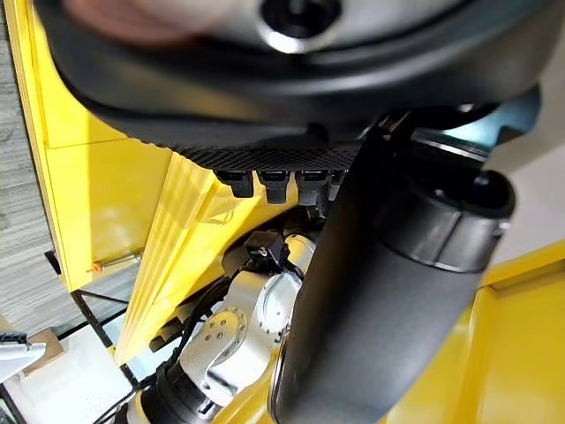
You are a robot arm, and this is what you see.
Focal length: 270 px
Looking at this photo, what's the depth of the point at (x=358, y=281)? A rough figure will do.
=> 6 centimetres
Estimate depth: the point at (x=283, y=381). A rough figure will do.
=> 10 centimetres
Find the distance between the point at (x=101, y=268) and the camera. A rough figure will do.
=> 103 centimetres
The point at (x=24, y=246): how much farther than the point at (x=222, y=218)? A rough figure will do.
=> 68 centimetres
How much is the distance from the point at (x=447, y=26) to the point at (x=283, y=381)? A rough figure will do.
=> 11 centimetres
